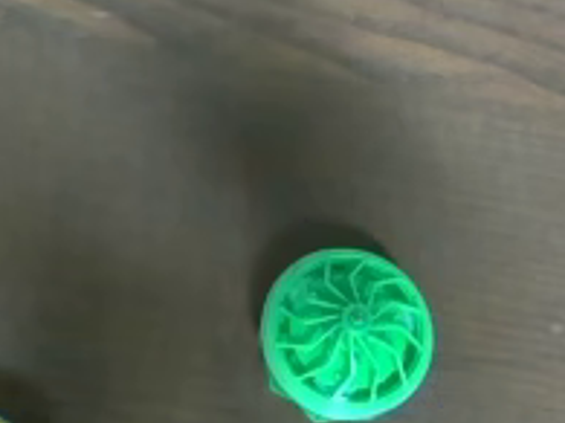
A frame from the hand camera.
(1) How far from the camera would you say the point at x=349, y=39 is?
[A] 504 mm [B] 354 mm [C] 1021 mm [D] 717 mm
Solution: [B] 354 mm
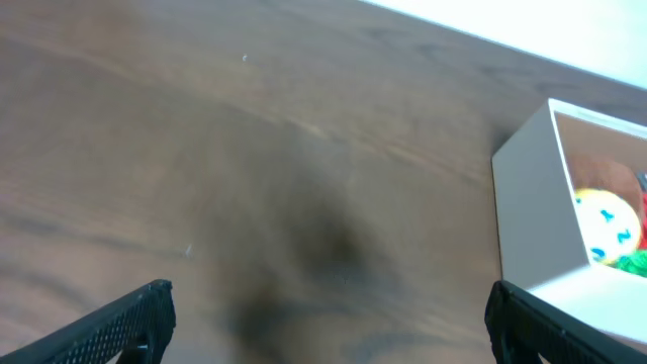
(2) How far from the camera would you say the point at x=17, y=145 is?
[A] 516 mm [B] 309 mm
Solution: [B] 309 mm
